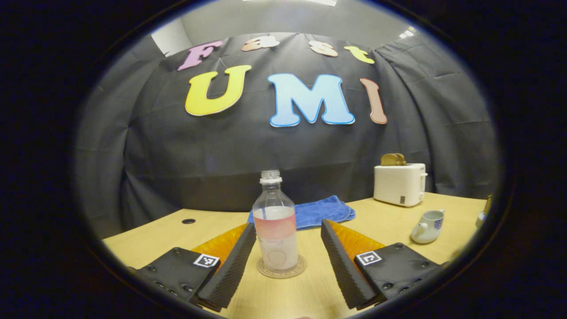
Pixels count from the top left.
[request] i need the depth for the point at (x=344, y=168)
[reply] In this image, the depth of the point at (x=344, y=168) is roughly 41.8 centimeters.
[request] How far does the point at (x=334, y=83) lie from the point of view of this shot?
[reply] Seen from the camera, the point at (x=334, y=83) lies at a depth of 42.7 centimeters.
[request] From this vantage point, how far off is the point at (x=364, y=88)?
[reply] Looking through the camera, the point at (x=364, y=88) is about 44.0 centimeters away.
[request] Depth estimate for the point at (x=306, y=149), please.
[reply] From the lens, the point at (x=306, y=149) is about 41.2 centimeters away.
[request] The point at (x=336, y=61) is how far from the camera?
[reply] From where the picture was taken, the point at (x=336, y=61) is about 43.8 centimeters away.
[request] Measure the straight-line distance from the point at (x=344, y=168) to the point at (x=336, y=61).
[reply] The point at (x=336, y=61) lies at a distance from the point at (x=344, y=168) of about 53.0 centimeters.
